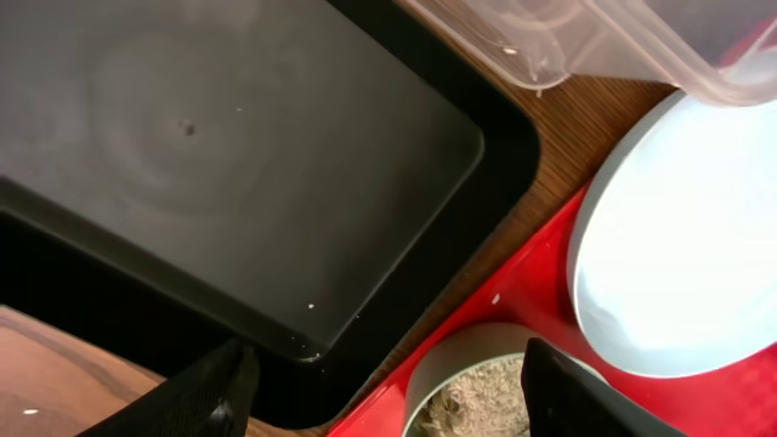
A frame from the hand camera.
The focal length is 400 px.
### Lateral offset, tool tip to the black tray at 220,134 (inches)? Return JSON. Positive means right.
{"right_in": -3.1}

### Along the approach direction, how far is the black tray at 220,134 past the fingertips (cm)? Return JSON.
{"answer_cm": 11.1}

